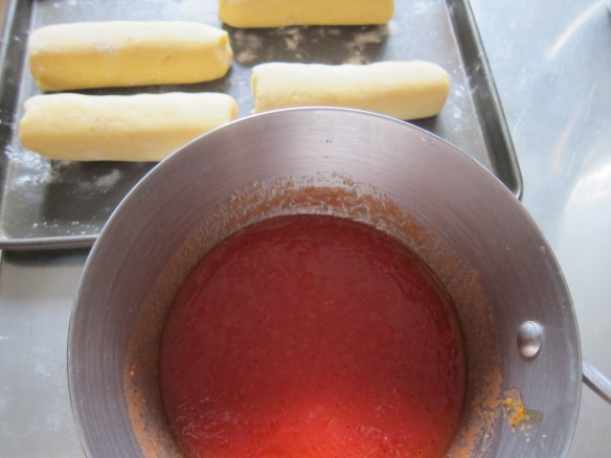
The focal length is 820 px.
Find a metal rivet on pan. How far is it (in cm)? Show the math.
Pixel: (529, 339)
Opposite edges: (528, 358), (530, 321)
Size in the image = sqrt((530 - 528)^2 + (358 - 321)^2) = 37 px
Actual size: about 1.5 cm
Depth = focal length * actual size / size in the image = 820 * 1.5 / 37 = 33.2 cm
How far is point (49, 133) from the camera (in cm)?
43.0
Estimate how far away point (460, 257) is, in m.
0.383
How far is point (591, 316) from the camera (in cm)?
43.7
